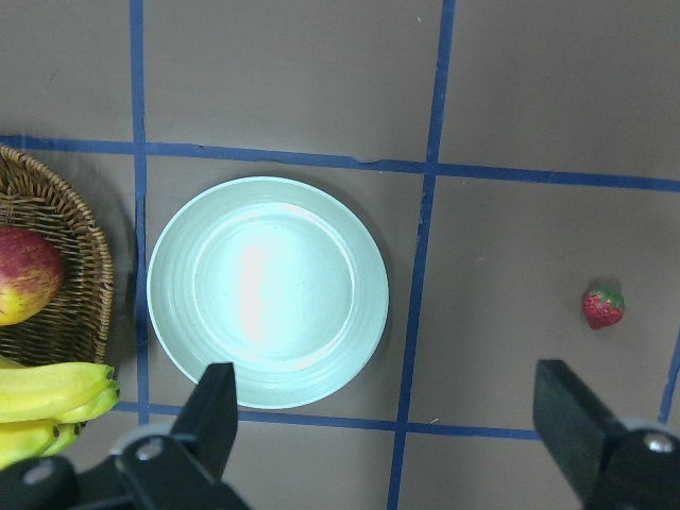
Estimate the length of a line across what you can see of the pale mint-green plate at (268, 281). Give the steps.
Physical size ~ 19.7 cm
Edges: (159, 239), (377, 343)
Apparent size = sqrt((377 - 159)**2 + (343 - 239)**2) = 242 px
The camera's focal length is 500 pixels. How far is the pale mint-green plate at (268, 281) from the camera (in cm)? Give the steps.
Distance = focal length * physical size / apparent size = 500 * 19.7 / 242 = 40.7 cm
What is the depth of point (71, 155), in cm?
40.8
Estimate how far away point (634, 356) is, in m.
0.443
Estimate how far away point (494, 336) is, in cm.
44.0
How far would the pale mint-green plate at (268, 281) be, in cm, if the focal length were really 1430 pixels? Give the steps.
Distance = focal length * physical size / apparent size = 1430 * 19.7 / 242 = 116.4 cm
